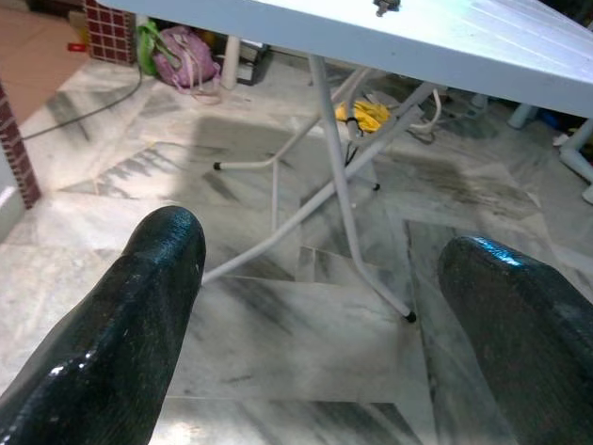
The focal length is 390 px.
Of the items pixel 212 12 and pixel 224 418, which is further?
pixel 224 418

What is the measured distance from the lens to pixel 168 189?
115.9cm

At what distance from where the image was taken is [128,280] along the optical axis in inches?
2.71

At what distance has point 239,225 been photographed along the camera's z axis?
1.12 m

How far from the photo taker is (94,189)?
1095 mm

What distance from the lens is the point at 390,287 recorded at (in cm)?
108.7

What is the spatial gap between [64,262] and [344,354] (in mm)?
712

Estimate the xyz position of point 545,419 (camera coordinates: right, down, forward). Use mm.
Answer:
(43, 34, 65)

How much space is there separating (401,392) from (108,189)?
957mm

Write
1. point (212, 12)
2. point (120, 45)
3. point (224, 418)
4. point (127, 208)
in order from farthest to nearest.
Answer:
1. point (120, 45)
2. point (127, 208)
3. point (224, 418)
4. point (212, 12)

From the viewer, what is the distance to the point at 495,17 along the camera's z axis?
0.56m

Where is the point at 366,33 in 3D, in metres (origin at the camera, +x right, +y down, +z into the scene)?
(0.073, -0.197, 0.394)

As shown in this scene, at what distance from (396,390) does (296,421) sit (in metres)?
0.25

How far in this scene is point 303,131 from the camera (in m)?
1.11

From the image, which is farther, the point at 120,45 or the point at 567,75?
the point at 120,45

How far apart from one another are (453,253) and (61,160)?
1.30 metres

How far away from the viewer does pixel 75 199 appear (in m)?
1.06
